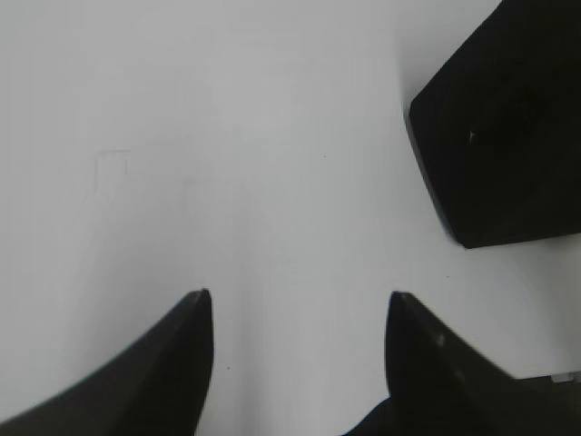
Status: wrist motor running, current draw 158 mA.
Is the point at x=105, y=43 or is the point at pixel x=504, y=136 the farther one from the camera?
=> the point at x=105, y=43
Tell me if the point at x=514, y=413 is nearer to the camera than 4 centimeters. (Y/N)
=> N
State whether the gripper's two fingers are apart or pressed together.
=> The two fingers are apart, with a gap between them.
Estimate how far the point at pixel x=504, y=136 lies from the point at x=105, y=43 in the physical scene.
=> About 40.4 centimeters.
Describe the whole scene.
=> A mostly bare, pale surface fills much of the view, with a dark, angular object at the upper right. Two blurry dark gripper fingers reach in from the bottom edge, and there are more dark areas in the lower right corner.
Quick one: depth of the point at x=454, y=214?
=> Estimated at 39.2 centimeters.
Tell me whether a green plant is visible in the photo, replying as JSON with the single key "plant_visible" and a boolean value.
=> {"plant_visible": false}
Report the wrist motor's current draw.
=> 158 mA
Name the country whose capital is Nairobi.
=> Nairobi is the capital of Kenya.
